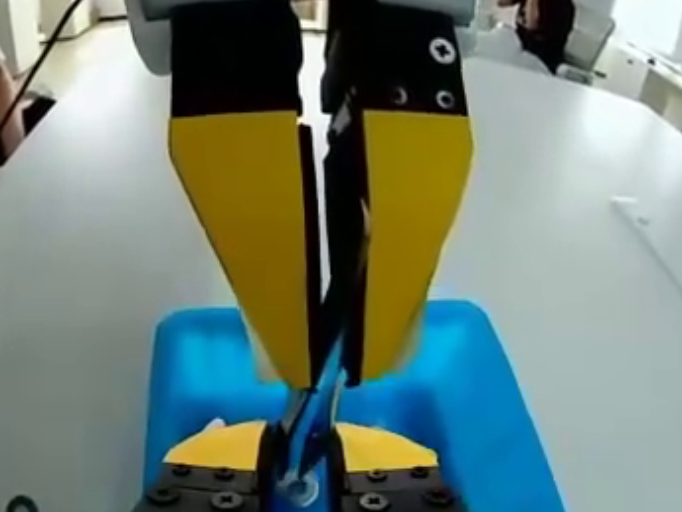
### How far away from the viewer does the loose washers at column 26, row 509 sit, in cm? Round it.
~11 cm.

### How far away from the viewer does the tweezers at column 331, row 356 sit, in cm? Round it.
~8 cm.

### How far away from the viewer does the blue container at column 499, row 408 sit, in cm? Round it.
~13 cm.

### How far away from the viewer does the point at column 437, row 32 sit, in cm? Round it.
~7 cm.

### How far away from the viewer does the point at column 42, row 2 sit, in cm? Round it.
~250 cm.

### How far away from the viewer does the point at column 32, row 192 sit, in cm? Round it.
~24 cm.

